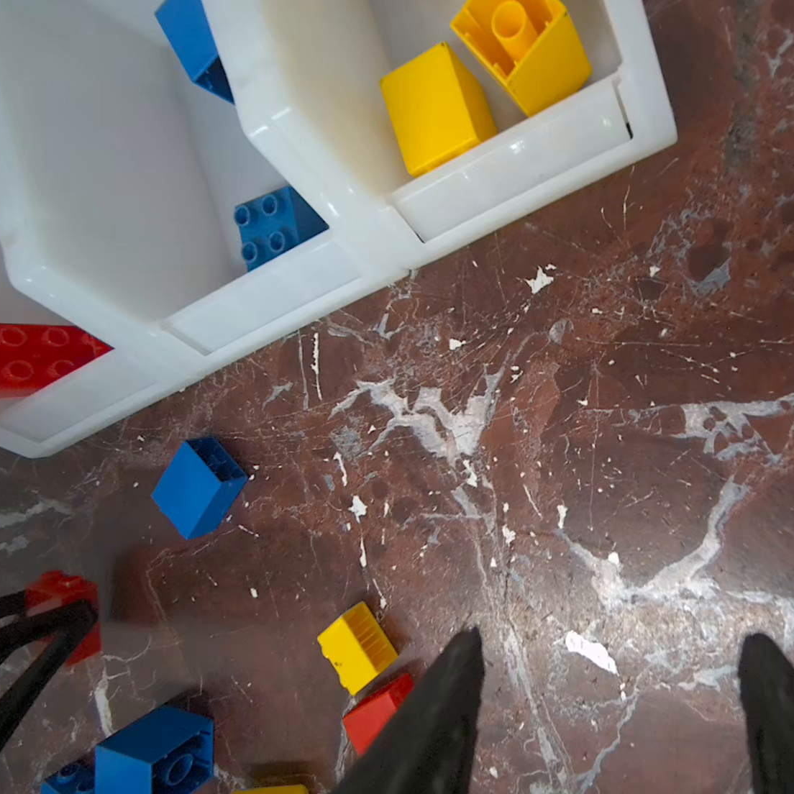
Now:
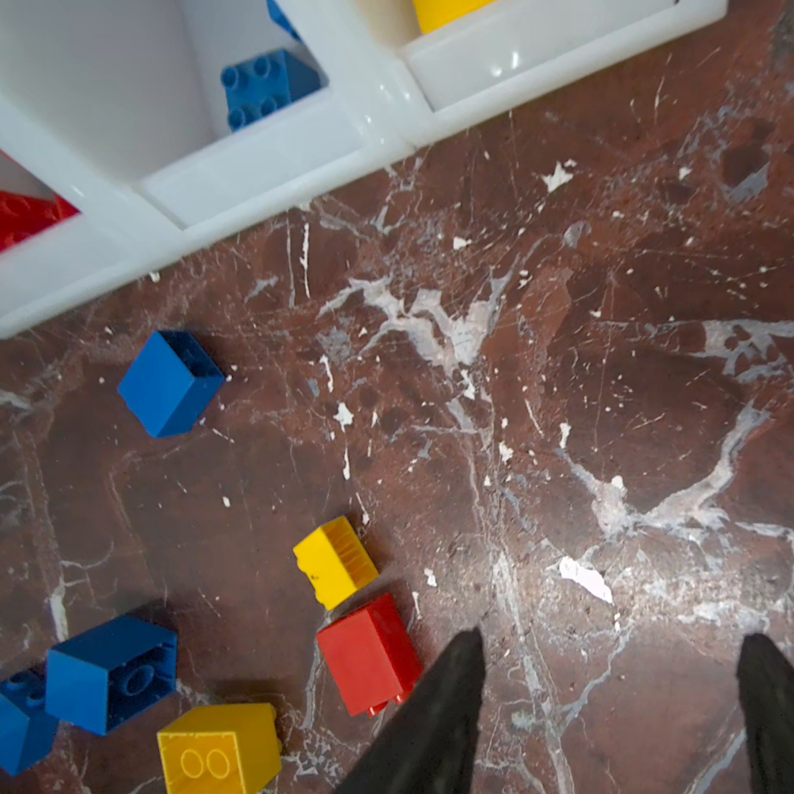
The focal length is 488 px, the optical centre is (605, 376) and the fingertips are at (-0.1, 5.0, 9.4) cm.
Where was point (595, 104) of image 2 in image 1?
[569, 214]
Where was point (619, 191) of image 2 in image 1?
[596, 290]
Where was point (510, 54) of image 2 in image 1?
[487, 190]
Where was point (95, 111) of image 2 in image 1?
[126, 263]
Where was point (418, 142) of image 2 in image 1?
[412, 266]
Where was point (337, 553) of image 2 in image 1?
[358, 638]
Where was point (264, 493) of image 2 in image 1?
[288, 583]
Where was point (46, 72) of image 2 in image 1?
[85, 239]
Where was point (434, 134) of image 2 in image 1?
[425, 259]
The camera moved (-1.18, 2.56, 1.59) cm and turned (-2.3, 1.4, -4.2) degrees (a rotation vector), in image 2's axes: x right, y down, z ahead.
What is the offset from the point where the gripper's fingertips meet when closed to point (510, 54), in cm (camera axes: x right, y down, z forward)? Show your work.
In image 1: (487, 190)
Lens distortion: small
Without the rotation = (487, 190) rotated by (2.3, -1.4, 4.2) degrees = (487, 157)
Parallax in y = 157 - 54 = 103 px
Pixels from centre = 157 - 376 = -219 px
Depth = (focal length * move down - pixels from centre * move ahead) / parallax = (488 * 2.56 - (-219) * 1.59) / 103 = (1249.28 - (-348.21)) / 103 = 1597.49 / 103 = 15.5 cm
Right of the camera ~ -3.0 cm
Down from the camera ~ -9.6 cm
From the fingertips = (right, down, depth) - fingertips = (-3.0, -9.6, 15.5) - (-0.1, 5.0, 9.4) = (-2.9, -14.6, 6.1) cm
Would the fingertips close on that exact spot? no
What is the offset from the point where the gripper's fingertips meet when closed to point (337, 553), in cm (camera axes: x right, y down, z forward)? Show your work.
In image 1: (358, 638)
Lens distortion: small, but non-square pixels can throw off triangulation
Depth by eye ~ 22.0 cm
Right of the camera ~ -12.0 cm
Down from the camera ~ 7.5 cm
From the fingertips = (right, down, depth) - fingertips = (-12.0, 7.5, 22.0) - (-0.1, 5.0, 9.4) = (-11.9, 2.5, 12.6) cm
Would the fingertips close on that exact spot? no
